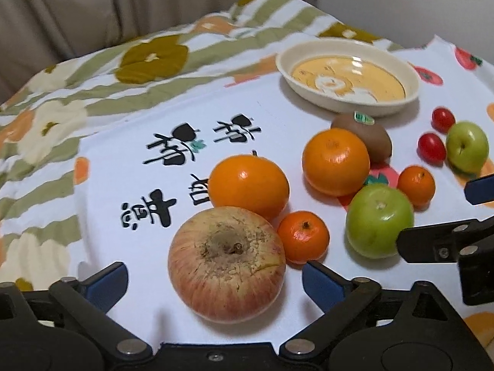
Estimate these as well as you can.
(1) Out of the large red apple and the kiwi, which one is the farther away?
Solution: the kiwi
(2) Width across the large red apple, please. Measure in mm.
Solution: approx. 67 millimetres
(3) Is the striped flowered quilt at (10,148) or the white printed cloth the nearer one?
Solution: the white printed cloth
